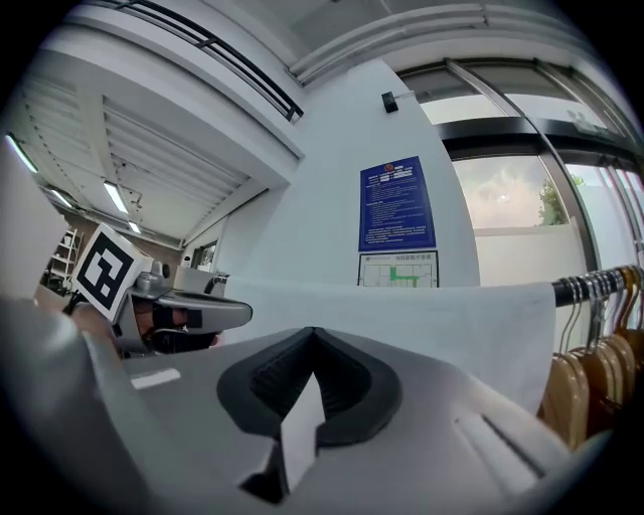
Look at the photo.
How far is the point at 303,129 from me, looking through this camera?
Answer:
54.6 in
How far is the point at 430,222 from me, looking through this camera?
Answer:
19.3 in
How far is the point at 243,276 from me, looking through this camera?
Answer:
47.6 in
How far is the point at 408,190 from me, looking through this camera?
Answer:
22.4 in
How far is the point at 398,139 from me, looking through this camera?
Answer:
25.7 in
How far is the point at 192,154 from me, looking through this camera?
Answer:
43.3 in
